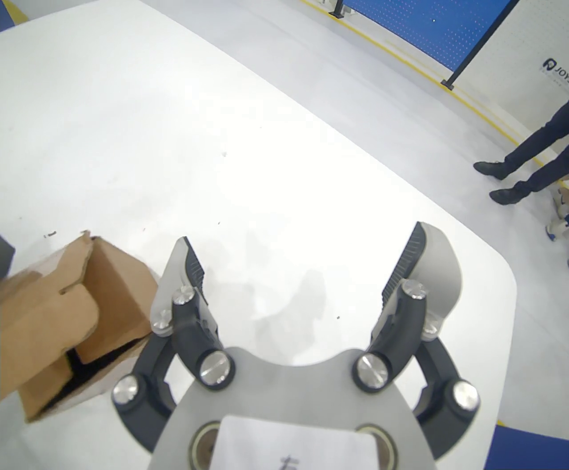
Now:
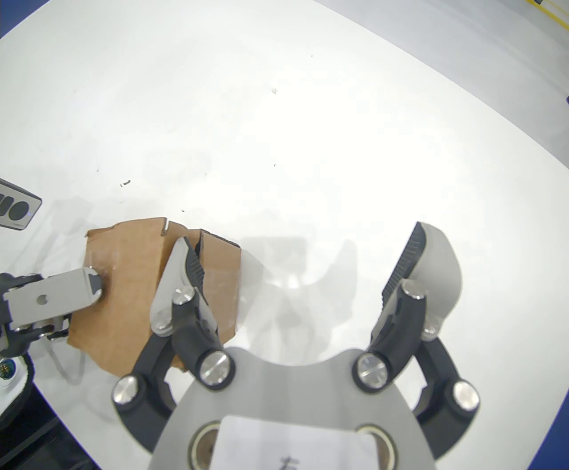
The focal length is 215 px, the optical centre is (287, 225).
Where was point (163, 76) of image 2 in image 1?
[112, 126]
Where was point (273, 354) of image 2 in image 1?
hidden
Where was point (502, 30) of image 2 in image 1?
[419, 110]
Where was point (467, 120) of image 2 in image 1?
[386, 192]
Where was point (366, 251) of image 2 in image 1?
[304, 309]
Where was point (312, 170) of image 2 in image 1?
[255, 230]
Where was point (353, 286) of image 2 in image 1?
[292, 347]
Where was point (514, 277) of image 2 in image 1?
hidden
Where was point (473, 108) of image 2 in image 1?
[390, 181]
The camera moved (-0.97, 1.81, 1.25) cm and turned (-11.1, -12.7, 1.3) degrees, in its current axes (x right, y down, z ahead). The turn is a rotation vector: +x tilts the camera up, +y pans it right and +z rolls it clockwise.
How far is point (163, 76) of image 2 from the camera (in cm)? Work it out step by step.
Match in image 1: (112, 126)
Lens distortion: too large to triangulate
Depth by eye ~ 27.4 cm
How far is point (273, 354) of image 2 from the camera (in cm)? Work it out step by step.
Match in image 1: hidden, so can't triangulate
Depth by eye ~ 19.4 cm
